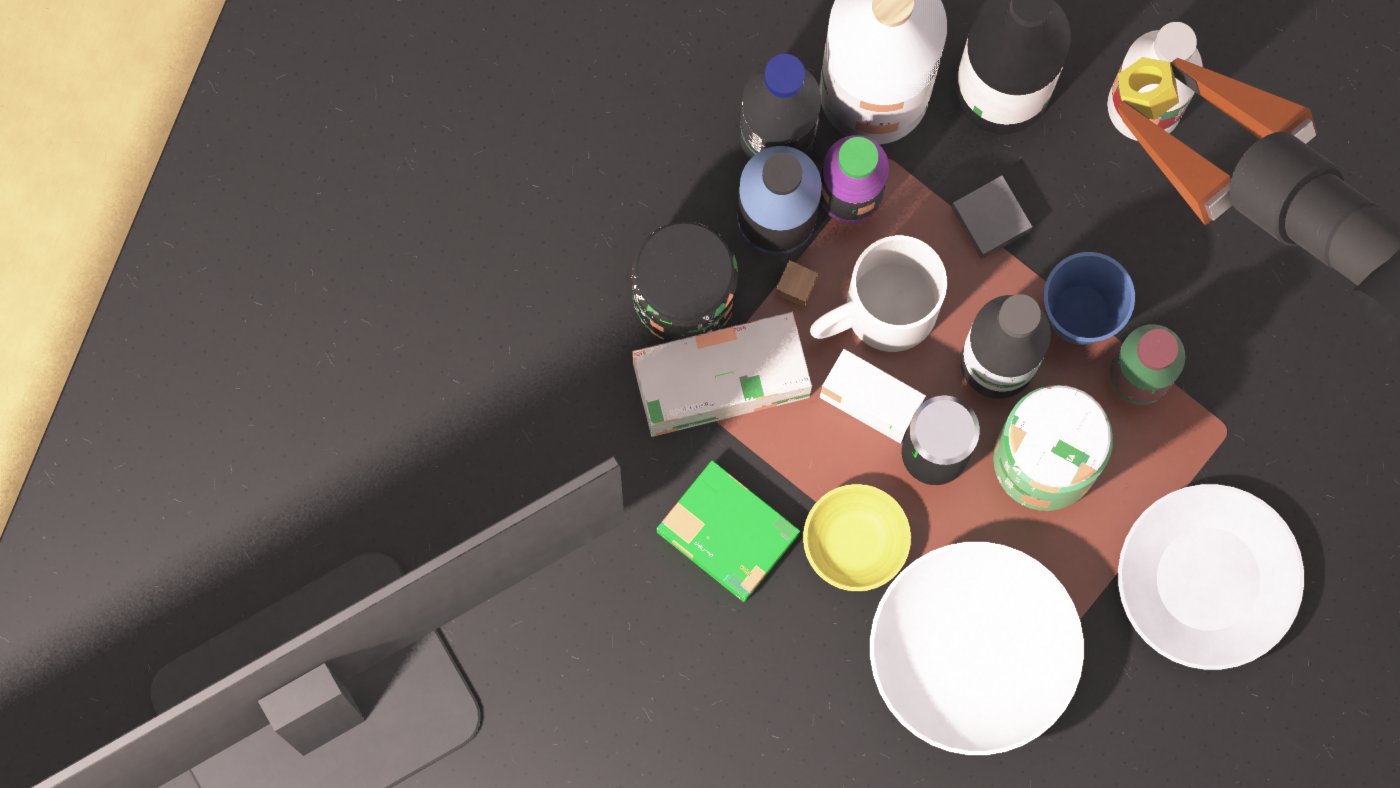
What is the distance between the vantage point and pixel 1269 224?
325.9cm

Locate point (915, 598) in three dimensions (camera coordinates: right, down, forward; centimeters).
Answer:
(16.7, 15.9, 364.6)

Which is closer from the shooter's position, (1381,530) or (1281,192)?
(1281,192)

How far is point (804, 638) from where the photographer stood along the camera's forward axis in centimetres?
366.2

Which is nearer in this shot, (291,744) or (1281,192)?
(1281,192)

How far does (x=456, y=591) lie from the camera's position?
3.418 meters

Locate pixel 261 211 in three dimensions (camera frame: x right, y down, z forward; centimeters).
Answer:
(-34.7, -14.4, 370.7)

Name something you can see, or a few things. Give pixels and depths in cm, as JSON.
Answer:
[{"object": "bottle", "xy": [853, 179], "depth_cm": 358.3}]

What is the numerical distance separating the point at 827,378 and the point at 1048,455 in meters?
0.194

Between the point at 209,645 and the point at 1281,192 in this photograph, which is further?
the point at 209,645

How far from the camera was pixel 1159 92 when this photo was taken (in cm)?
335.7

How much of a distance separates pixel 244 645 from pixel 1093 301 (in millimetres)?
718

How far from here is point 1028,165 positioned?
371.7 cm

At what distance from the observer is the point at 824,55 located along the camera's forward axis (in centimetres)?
360.3

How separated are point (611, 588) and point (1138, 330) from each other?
45.7cm

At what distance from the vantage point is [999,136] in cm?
372.0

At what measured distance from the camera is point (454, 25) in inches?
146.85

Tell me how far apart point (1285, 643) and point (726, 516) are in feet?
1.471
